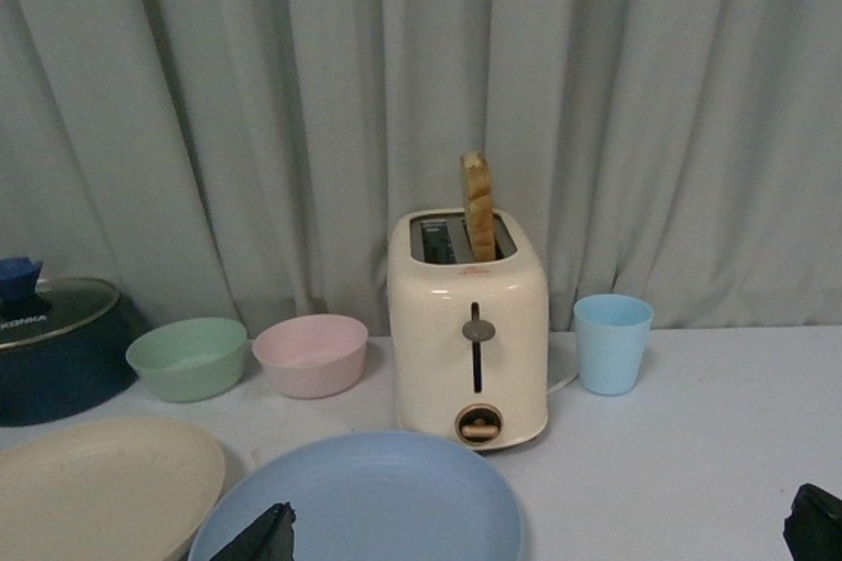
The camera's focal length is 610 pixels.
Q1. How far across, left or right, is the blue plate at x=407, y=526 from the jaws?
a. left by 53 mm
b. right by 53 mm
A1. a

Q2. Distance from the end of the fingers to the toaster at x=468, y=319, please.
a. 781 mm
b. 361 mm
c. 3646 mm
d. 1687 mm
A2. b

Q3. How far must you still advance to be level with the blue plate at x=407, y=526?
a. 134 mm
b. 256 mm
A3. b

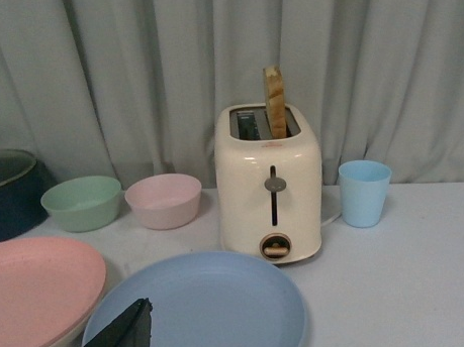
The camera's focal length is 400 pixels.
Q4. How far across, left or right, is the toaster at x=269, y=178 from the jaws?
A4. left by 6 mm

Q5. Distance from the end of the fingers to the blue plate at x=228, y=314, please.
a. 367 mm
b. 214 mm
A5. a

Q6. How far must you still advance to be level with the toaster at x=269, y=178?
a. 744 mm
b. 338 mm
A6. b

